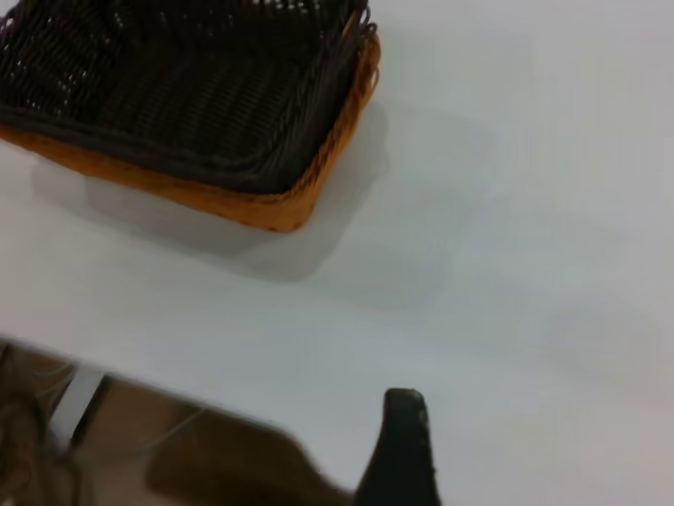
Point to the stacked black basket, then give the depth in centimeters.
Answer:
(180, 84), 62.7 centimeters

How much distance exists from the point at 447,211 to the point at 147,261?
25.9 centimetres

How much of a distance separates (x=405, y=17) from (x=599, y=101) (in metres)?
0.205

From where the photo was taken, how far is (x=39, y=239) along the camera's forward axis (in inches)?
22.73

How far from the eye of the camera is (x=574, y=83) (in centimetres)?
58.6

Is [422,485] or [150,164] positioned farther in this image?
[150,164]

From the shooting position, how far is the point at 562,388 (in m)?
0.464

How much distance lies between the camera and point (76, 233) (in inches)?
22.65

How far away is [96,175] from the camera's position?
0.551m

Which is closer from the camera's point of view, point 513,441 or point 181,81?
point 513,441

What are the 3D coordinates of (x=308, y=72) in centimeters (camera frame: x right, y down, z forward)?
(-1.7, -13.3, 45.9)

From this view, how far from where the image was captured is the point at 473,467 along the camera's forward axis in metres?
0.448

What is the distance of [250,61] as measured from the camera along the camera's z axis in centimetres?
62.9

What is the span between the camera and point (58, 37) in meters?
0.596

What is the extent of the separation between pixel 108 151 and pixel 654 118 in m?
0.454

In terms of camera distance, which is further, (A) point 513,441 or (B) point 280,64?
(B) point 280,64

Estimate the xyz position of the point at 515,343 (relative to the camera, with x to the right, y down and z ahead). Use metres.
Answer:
(0.138, 0.064, 0.483)

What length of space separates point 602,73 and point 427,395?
342 mm
